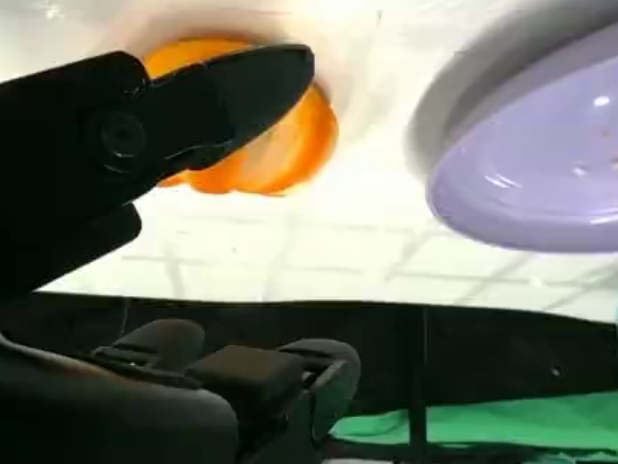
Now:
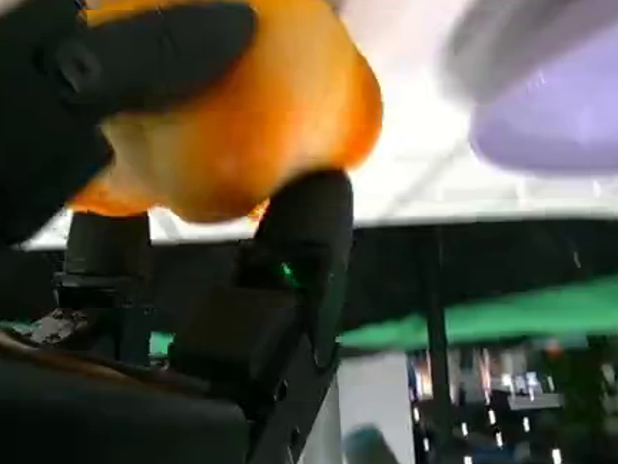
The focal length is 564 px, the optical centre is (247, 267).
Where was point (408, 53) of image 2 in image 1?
[382, 128]
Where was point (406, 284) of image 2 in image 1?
[393, 379]
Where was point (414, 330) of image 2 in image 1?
[397, 424]
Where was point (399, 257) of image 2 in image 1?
[388, 352]
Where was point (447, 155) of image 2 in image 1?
[420, 230]
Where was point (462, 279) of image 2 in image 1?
[446, 381]
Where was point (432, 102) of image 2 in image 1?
[404, 175]
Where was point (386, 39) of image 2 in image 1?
[366, 114]
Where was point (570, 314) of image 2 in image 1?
[549, 426]
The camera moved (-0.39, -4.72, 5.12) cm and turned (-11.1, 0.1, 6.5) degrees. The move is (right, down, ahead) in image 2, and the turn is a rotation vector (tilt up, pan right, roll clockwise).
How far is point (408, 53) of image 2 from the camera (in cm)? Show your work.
Match in image 1: (382, 128)
Lens distortion: small
Corrected for the turn = (382, 128) rotated by (11.1, -0.1, -6.5) degrees = (367, -11)
Parallax in y = -11 - 53 = -64 px
Pixels from centre = -11 - 267 = -278 px
Depth = (focal length · move down - pixels from centre · move ahead) / parallax = (564 · (-4.72) - (-278) · 5.12) / (-64) = (-2662.08 - (-1423.36)) / (-64) = -1238.72 / (-64) = 19.4 cm
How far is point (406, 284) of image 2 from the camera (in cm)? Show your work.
Match in image 1: (393, 379)
Lens distortion: small
Corrected for the turn = (393, 379) rotated by (11.1, -0.1, -6.5) degrees = (395, 252)
Parallax in y = 252 - 284 = -32 px
Pixels from centre = 252 - 267 = -15 px
Depth = (focal length · move down - pixels from centre · move ahead) / parallax = (564 · (-4.72) - (-15) · 5.12) / (-32) = (-2662.08 - (-76.8)) / (-32) = -2585.28 / (-32) = 80.8 cm
